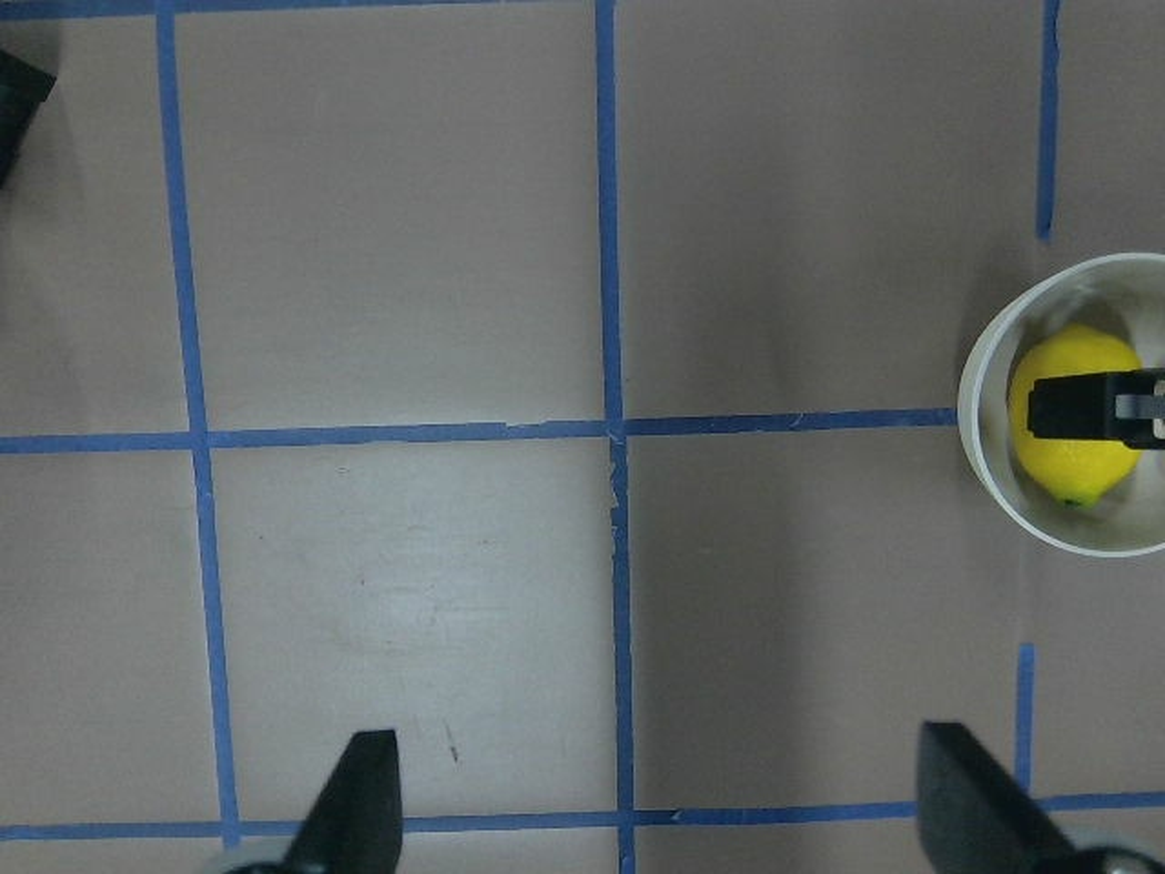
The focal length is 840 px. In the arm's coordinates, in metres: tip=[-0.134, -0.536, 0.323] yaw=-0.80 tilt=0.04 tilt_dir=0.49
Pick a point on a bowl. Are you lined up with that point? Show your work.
Bowl: pixel (994, 474)
Spot straight below the gripper: (607, 497)
Gap right in the picture ≈ 0.209 m
Gap up in the picture ≈ 0.012 m
Picture right, in the arm's axes = (cos(yaw), sin(yaw)) = (cos(-0.80), sin(-0.80)) = (0.697, -0.717)
Picture up, in the arm's axes = (-sin(yaw), cos(yaw)) = (0.717, 0.697)
Move = gap right * picture right + gap up * picture up = 0.209 * (0.697, -0.717) + 0.012 * (0.717, 0.697) = (0.154, -0.141) m
Goal = tip + move = (-0.134, -0.536) + (0.154, -0.141) = (0.020, -0.677) m
Distance to move = sqrt(0.154^2 + (-0.141)^2) = 0.209 m
Lined up (within 0.02 m)? 0.209 >= 0.02, so no
